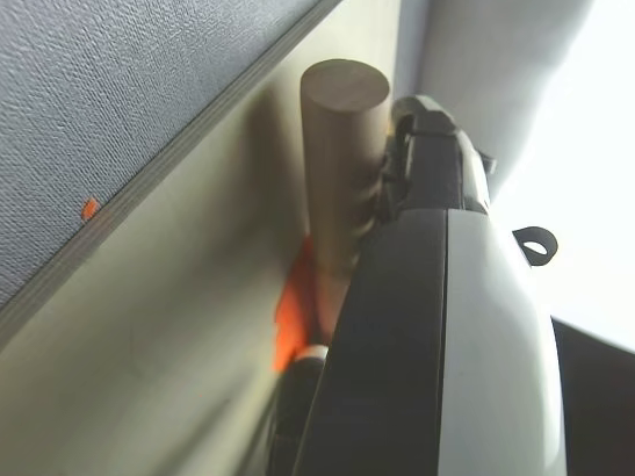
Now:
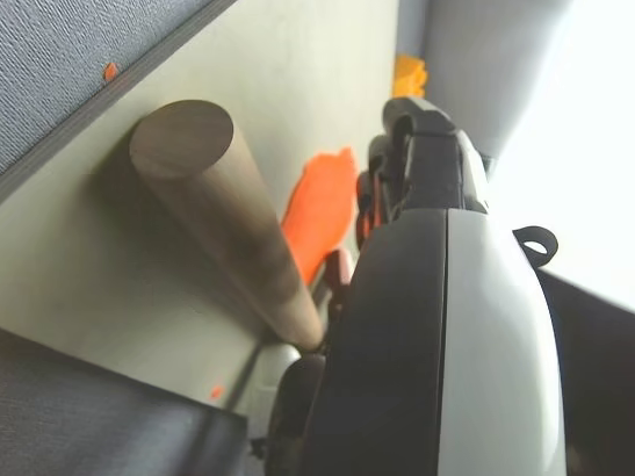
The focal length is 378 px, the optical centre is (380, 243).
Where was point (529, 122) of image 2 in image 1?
[523, 170]
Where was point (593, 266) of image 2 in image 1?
[586, 306]
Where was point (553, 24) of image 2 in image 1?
[547, 80]
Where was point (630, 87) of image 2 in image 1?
[624, 139]
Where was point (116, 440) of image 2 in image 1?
out of view
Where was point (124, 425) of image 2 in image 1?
out of view
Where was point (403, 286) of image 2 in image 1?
on the gripper
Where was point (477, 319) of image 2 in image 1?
on the gripper
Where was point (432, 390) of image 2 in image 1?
on the gripper
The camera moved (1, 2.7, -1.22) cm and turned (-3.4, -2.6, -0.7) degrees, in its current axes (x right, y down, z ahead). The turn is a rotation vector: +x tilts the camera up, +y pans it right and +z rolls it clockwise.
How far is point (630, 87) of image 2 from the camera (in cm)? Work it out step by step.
Same point in image 1: (624, 139)
Lens distortion: too large to triangulate
Depth by eye ≈ 29.9 cm
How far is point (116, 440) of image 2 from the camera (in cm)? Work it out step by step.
Same point in image 1: out of view, so can't triangulate
Depth by eye ≈ 14.4 cm
